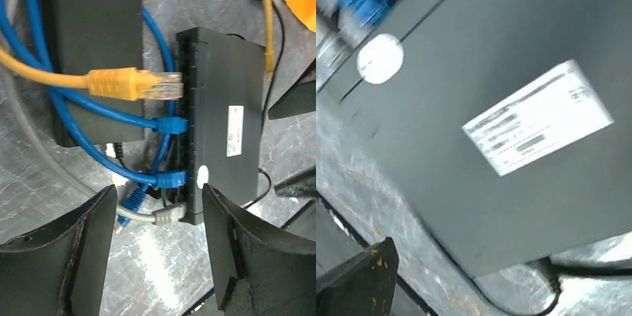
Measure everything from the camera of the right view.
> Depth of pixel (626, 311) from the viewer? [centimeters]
about 20.1 cm
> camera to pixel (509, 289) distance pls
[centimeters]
about 24.7 cm
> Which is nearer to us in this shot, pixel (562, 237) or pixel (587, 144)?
pixel (587, 144)
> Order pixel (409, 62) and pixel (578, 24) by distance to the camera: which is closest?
pixel (578, 24)
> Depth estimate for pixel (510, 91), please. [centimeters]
about 14.4 cm
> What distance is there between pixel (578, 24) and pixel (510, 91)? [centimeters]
about 3.1 cm
